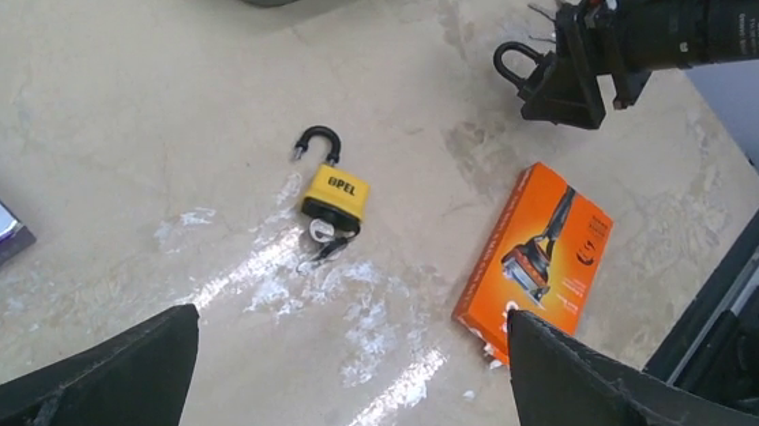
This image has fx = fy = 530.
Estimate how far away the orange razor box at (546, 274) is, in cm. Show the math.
Physical size ≈ 10.5 cm
Edge pixels: (485, 245), (587, 294)
Size in pixels = sqrt((587 - 485)^2 + (294 - 245)^2) = 113 px
Depth = focal length * physical size / size in pixels = 530 * 10.5 / 113 = 49.2 cm
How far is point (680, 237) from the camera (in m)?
0.583
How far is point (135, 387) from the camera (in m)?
0.109
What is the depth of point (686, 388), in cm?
51.4
